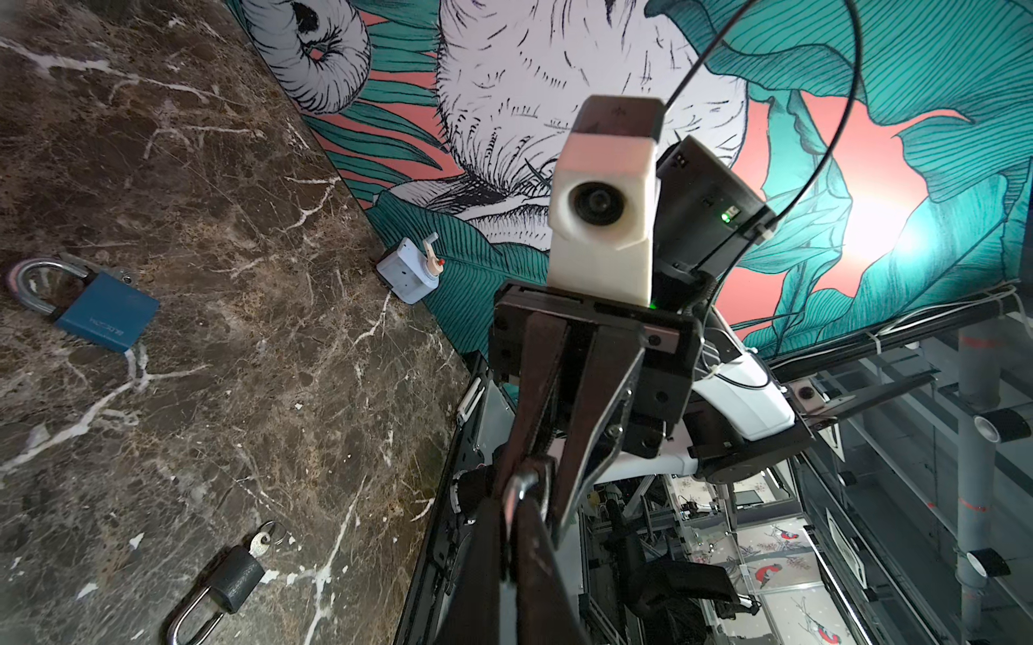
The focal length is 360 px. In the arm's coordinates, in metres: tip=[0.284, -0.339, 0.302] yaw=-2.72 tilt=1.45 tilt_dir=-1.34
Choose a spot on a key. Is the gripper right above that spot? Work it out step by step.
Key: at (260, 540)
Spot straight below the gripper: below the picture
Error right in the picture ≈ 0.087 m
Error up in the picture ≈ 0.080 m
Picture right, in the arm's axes = (cos(yaw), sin(yaw)) = (cos(-2.72), sin(-2.72)) = (-0.912, -0.409)
Picture up, in the arm's axes = (-sin(yaw), cos(yaw)) = (0.409, -0.912)
Move = error right · picture right + error up · picture up = 0.087 · (-0.912, -0.409) + 0.080 · (0.409, -0.912) = (-0.047, -0.109) m
Goal = tip + move = (0.284, -0.339) + (-0.047, -0.109) = (0.237, -0.448) m
Length of the move = √((-0.047)² + (-0.109)²) = 0.119 m
Lined up (within 0.02 m)? 0.119 ≥ 0.02, so no
